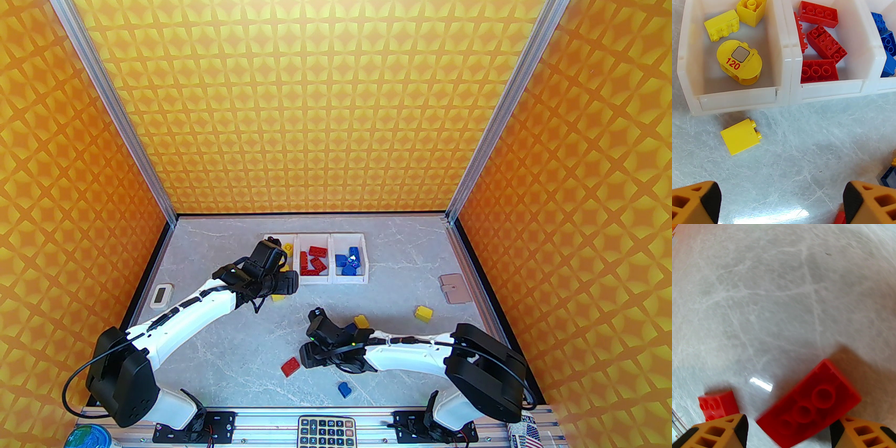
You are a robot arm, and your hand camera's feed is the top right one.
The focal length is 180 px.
I want to know the distance between the gripper fingertips and the loose yellow brick located at (741, 137). Measure in mm. A rough figure will do. -> Distance from the claw tips to the loose yellow brick located at (741, 137) is estimated at 122 millimetres.
